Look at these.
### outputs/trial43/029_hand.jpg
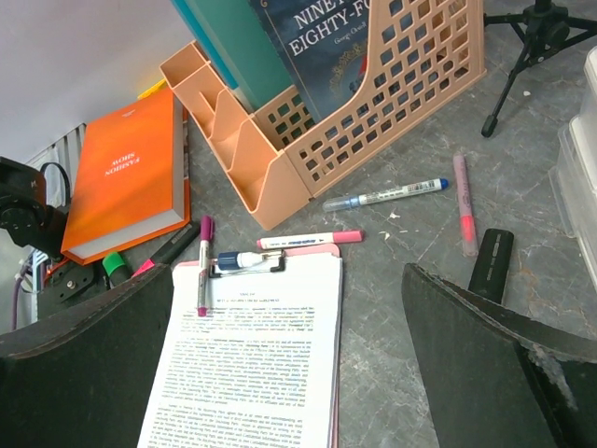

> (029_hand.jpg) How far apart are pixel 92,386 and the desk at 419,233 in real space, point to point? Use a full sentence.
The real-world distance between pixel 92,386 and the desk at 419,233 is approximately 365 millimetres.
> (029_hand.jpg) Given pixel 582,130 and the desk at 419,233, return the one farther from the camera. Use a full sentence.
Of the two, pixel 582,130 and the desk at 419,233, the farther is the desk at 419,233.
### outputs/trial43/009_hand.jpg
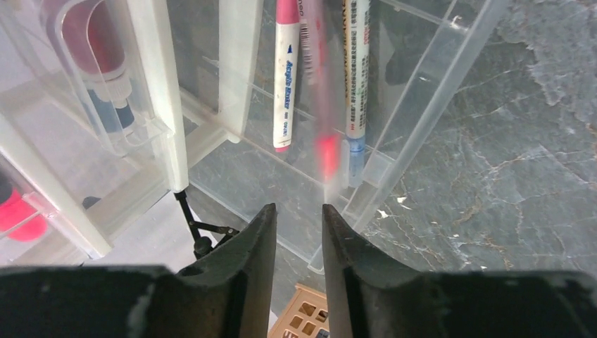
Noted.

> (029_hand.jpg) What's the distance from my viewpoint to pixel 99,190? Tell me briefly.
The distance between the lens and pixel 99,190 is 574 millimetres.
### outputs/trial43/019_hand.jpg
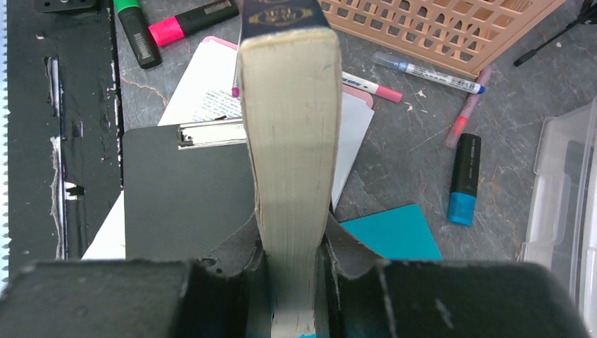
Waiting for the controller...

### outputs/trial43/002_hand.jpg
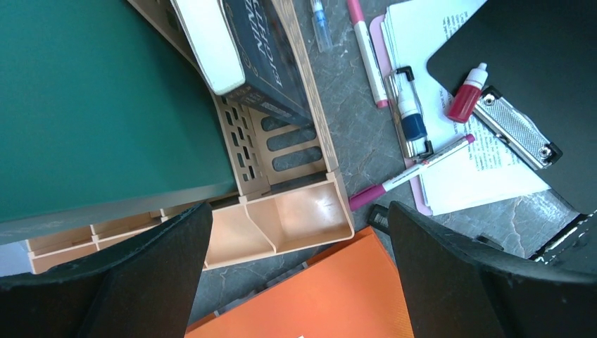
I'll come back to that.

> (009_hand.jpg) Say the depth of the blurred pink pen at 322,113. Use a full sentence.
The estimated depth of the blurred pink pen at 322,113 from the camera is 200 millimetres.
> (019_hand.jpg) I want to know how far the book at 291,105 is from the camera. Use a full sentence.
By my estimate, the book at 291,105 is 54 millimetres from the camera.
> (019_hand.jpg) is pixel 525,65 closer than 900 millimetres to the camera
Yes.
